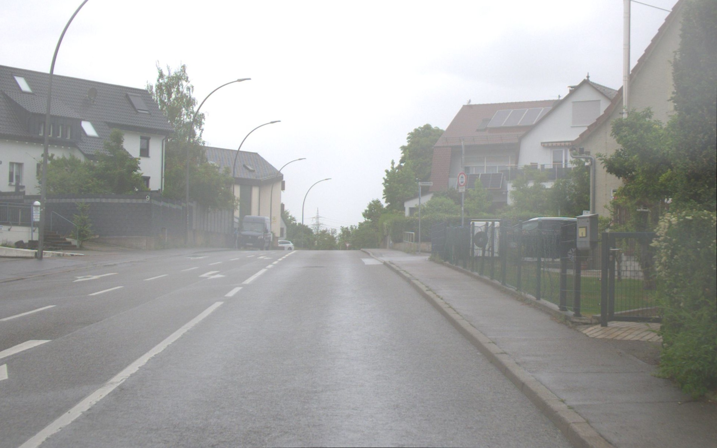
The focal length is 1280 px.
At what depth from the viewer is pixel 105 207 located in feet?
209

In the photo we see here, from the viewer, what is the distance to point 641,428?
26.7ft

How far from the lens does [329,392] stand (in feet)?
34.2

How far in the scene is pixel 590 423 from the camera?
833 centimetres

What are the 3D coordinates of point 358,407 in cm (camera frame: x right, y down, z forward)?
(2, 140, 960)

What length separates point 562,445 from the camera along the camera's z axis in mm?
8065

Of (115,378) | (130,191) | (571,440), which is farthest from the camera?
(130,191)

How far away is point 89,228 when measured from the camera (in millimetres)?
59090

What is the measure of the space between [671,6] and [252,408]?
2999cm

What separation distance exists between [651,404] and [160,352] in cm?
612

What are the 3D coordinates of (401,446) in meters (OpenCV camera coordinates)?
(0.29, 1.43, 8.13)

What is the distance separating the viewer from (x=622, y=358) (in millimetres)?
11958

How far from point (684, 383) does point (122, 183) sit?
57.4 metres

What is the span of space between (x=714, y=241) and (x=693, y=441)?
2077 mm

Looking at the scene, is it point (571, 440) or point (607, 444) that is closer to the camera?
point (607, 444)

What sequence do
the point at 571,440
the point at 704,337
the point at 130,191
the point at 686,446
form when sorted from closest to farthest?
the point at 686,446 → the point at 571,440 → the point at 704,337 → the point at 130,191

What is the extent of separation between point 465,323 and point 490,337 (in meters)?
2.01

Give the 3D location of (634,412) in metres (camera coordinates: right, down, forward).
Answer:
(1.92, 1.32, 8.81)

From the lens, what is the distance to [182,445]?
26.7ft

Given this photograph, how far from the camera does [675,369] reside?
10.0 metres

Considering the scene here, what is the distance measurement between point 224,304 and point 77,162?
2368 inches

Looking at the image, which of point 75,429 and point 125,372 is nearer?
point 75,429
